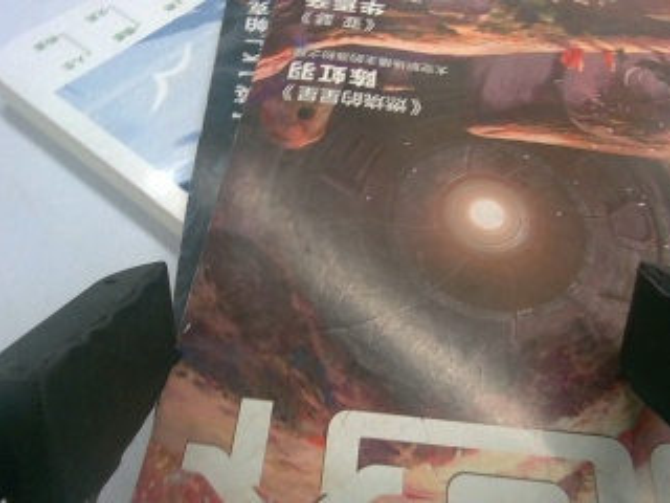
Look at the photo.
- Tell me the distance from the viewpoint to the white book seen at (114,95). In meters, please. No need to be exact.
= 0.15
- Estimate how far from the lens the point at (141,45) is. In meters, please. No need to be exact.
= 0.16
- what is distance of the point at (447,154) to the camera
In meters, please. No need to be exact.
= 0.11
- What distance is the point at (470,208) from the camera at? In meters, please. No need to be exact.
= 0.10
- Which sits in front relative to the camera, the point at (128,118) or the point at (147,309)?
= point at (147,309)
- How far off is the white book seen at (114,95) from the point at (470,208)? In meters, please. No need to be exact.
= 0.12
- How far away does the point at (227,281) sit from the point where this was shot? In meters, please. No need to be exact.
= 0.09
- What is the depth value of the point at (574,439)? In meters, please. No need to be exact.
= 0.08
